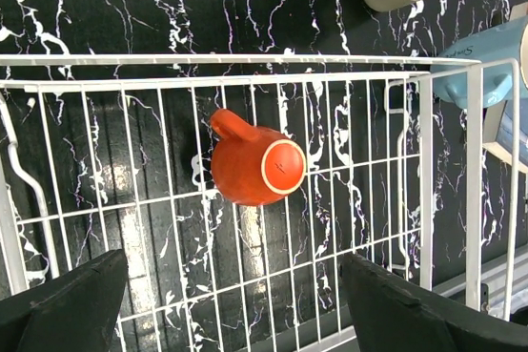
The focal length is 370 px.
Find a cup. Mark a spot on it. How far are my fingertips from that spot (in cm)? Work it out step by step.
Where the fingertips would meet: at (235, 258), depth ≈ 14.9 cm
Cup: at (259, 166), depth ≈ 25.3 cm
Forward = object depth - fingertip depth = 25.3 - 14.9 = 10.4 cm
Right of the fingertips ≈ 1.5 cm
Down from the fingertips ≈ -4.9 cm
Straight-line distance = √(forward² + right² + down²) = √(10.4² + 1.5² + (-4.9)²) = 11.6 cm
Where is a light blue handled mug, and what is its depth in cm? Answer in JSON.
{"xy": [517, 39], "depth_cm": 36.5}
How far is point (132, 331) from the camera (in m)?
0.325
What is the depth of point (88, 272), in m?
0.113
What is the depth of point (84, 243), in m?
0.298
